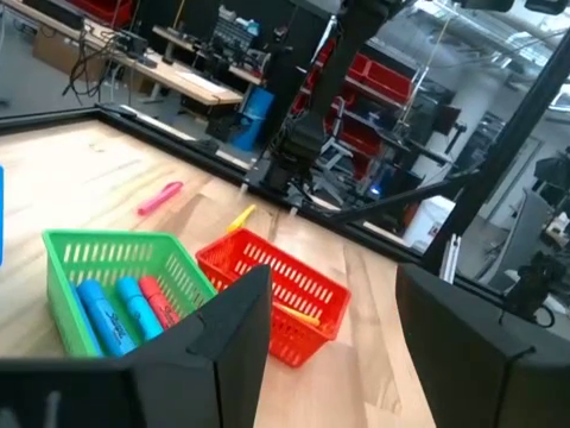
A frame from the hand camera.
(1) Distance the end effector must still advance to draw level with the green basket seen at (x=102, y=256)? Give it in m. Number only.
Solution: 0.202
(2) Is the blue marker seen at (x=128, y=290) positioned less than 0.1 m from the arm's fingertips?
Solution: no
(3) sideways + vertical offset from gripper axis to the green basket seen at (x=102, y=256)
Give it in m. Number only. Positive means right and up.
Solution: -0.183, -0.089
